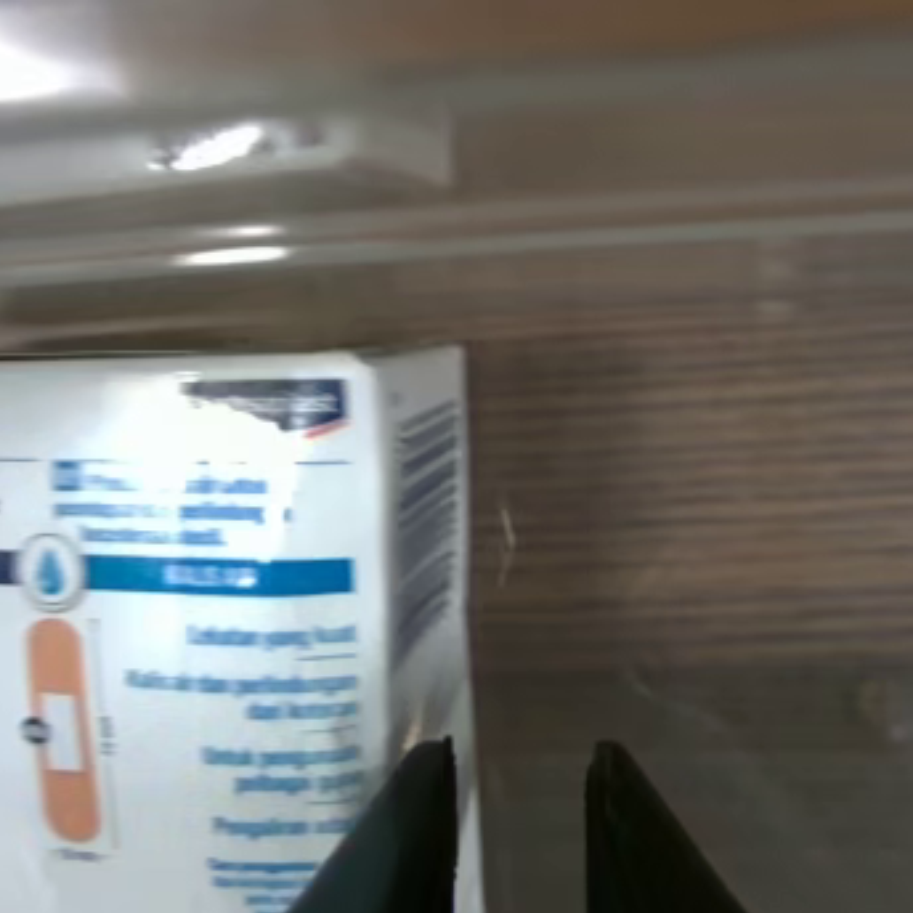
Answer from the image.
For the jaws to reach the white box at (110, 558), they need to travel 3.9 centimetres to the left, 3.0 centimetres up and 0.1 centimetres back.
